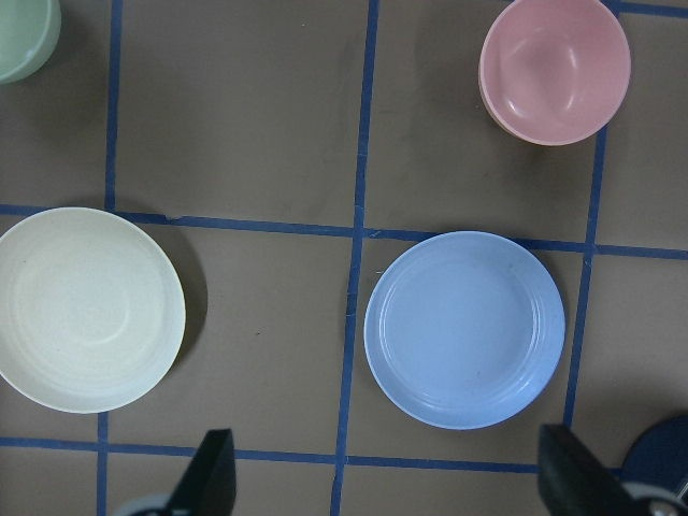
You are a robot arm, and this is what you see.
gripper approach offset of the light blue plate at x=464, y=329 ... 35.2cm
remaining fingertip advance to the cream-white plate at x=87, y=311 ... 33.2cm
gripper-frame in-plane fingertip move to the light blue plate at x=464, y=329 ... right: 10.9cm, down: 5.5cm
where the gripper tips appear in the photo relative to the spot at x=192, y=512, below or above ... above
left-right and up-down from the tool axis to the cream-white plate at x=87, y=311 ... left: 26.9cm, down: 3.2cm
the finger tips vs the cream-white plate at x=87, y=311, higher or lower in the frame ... lower
